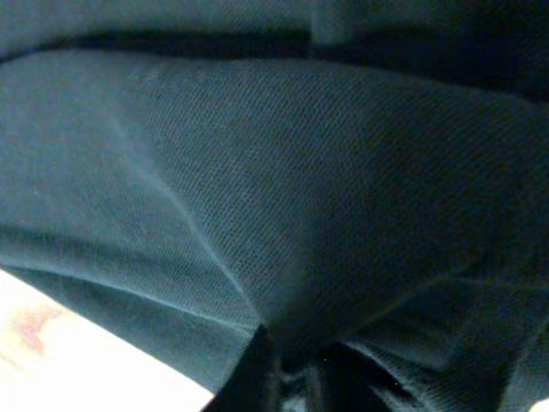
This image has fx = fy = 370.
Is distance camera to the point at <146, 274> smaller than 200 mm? yes
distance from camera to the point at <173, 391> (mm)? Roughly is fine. 153 mm
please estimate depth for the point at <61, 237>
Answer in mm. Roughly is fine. 138 mm
